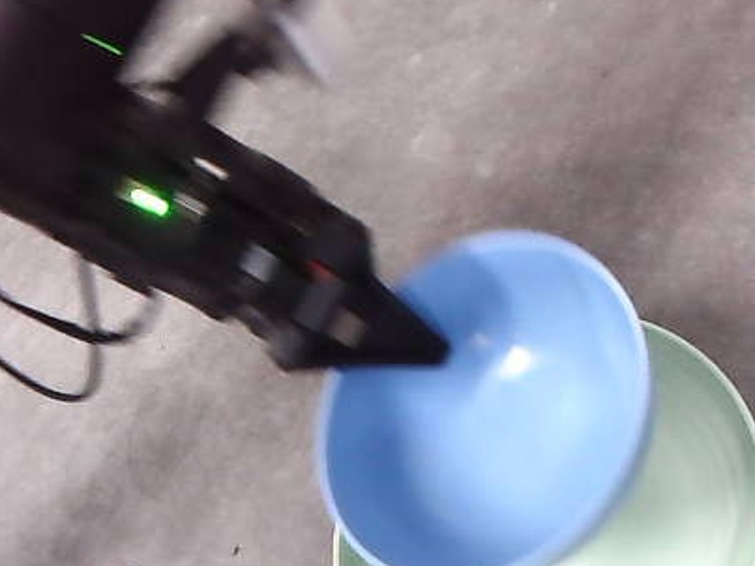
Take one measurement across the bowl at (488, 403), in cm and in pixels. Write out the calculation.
Real size ~ 13.7 cm
Edges: (380, 564), (601, 265)
Apparent size = sqrt((601 - 380)**2 + (564 - 265)**2) = 372 px
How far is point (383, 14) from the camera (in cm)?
65.1
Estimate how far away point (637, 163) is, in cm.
46.8
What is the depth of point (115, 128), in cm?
27.1
